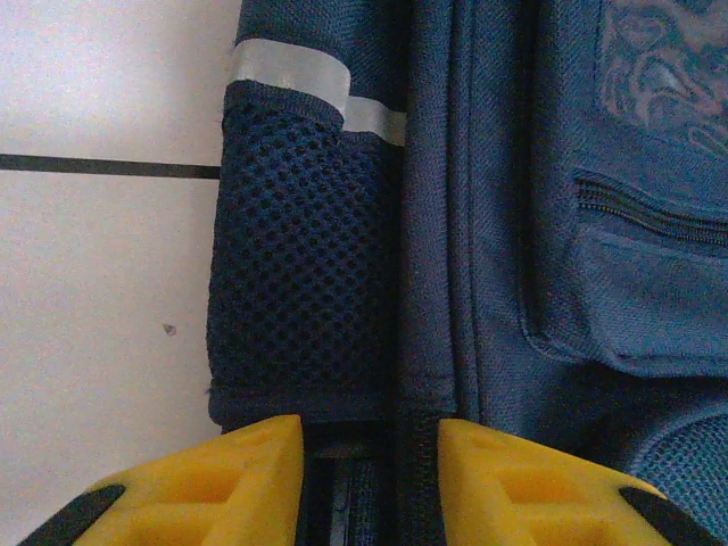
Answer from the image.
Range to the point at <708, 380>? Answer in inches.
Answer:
about 5.2 in
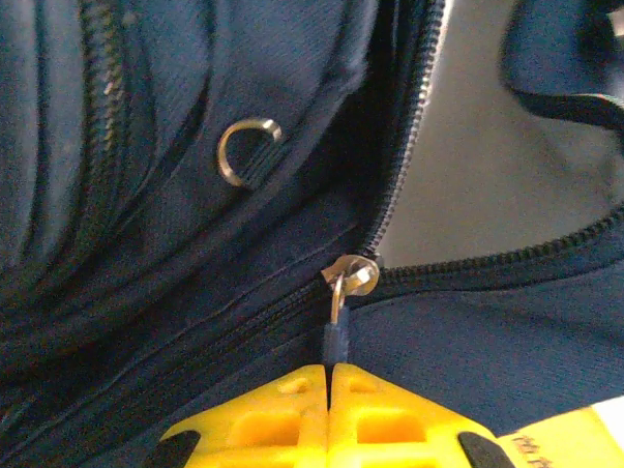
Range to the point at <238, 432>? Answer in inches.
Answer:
about 2.6 in
